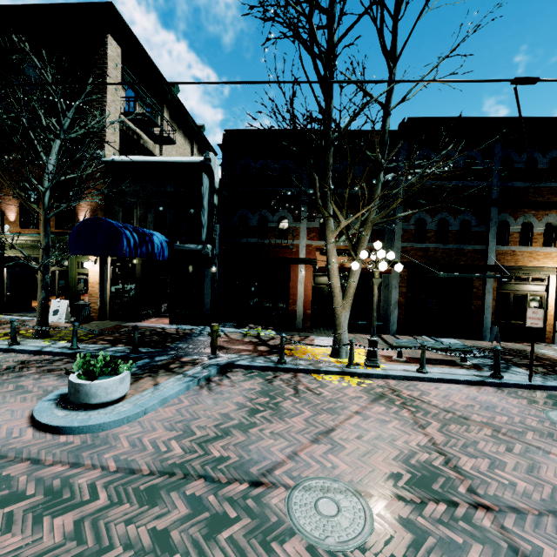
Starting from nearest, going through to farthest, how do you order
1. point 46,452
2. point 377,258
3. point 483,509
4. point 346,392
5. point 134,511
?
point 134,511
point 483,509
point 46,452
point 346,392
point 377,258

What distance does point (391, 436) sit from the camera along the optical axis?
4965 millimetres

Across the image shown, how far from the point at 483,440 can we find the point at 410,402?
1522mm

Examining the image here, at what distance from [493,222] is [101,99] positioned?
60.2 ft

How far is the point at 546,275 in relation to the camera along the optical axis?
12.3m

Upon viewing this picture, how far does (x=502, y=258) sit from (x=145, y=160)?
1644cm

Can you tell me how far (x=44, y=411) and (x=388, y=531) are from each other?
5.78 m

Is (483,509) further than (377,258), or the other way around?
(377,258)

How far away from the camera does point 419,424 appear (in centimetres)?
541

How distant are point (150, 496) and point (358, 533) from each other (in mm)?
2489

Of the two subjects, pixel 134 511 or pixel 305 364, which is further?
pixel 305 364

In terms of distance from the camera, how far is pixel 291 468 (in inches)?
159

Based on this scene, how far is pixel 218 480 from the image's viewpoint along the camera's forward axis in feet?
12.3

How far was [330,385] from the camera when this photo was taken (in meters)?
7.06

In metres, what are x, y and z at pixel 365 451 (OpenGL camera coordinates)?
(1.42, -2.80, -4.52)

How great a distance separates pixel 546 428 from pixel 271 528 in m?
5.81

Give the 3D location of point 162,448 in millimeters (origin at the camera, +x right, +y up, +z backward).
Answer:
(-1819, -2663, -4359)

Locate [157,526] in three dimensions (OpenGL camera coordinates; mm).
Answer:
(-1320, -2722, -3051)

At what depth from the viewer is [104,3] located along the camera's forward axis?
12.0 metres

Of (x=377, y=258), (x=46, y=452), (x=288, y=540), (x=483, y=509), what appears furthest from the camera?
(x=377, y=258)

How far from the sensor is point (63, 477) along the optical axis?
146 inches

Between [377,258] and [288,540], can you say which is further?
[377,258]

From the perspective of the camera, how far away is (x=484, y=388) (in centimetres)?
732
